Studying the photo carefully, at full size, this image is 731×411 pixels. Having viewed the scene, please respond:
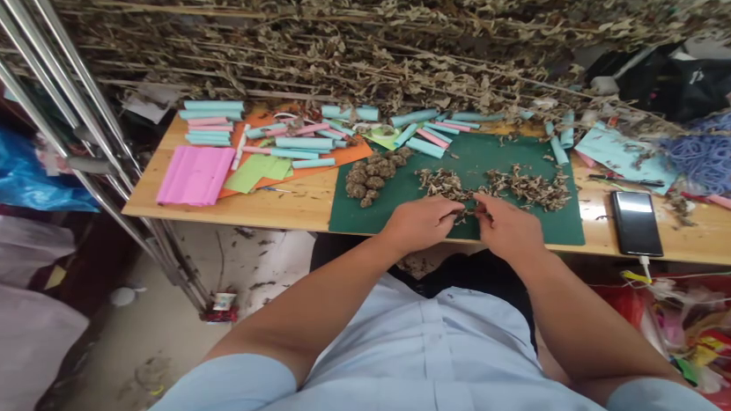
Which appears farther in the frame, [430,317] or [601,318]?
[430,317]

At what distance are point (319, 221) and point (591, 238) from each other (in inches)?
19.07

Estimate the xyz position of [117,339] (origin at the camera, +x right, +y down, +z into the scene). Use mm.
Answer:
(-909, 657, 1066)

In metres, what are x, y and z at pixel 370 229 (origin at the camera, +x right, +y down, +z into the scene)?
(0.009, 0.056, 0.474)

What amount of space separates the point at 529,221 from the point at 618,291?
57.5cm

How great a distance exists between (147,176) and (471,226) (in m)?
0.576

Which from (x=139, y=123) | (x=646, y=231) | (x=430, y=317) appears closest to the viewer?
(x=430, y=317)

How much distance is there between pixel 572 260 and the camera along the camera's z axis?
3.774ft

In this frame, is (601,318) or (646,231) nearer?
(601,318)

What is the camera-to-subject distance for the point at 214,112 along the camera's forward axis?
22.86 inches

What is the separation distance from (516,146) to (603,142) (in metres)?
0.163

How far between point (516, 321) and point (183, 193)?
25.58 inches

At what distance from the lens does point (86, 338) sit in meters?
1.077

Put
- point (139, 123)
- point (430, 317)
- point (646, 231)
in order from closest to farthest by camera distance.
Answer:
point (430, 317) → point (646, 231) → point (139, 123)

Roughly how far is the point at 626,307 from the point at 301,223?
33.72 inches

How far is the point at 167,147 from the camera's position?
56.2 centimetres

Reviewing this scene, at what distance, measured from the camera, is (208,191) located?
492mm

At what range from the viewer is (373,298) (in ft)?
1.564

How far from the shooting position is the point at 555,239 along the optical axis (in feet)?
1.513

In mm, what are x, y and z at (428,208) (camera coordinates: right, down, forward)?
(91, 6, 398)

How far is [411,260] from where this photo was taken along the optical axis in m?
1.114

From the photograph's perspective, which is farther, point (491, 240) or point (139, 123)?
point (139, 123)

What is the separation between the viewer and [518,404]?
0.179m
